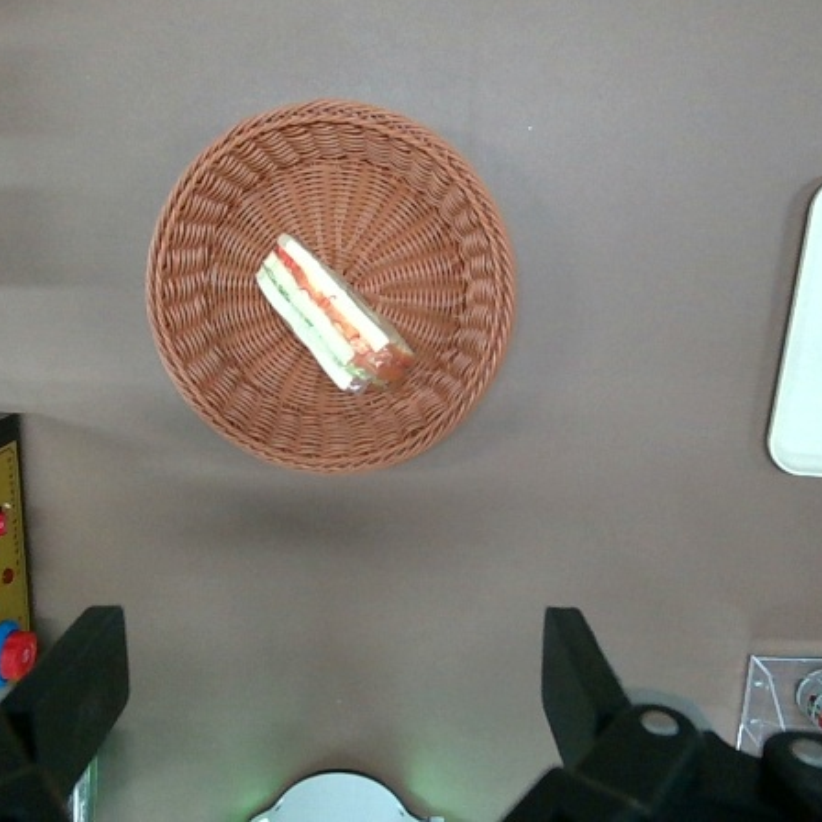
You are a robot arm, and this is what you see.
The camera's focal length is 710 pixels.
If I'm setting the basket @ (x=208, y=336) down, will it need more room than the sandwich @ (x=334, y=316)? yes
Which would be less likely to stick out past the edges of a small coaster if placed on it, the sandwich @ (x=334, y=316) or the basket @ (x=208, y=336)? the sandwich
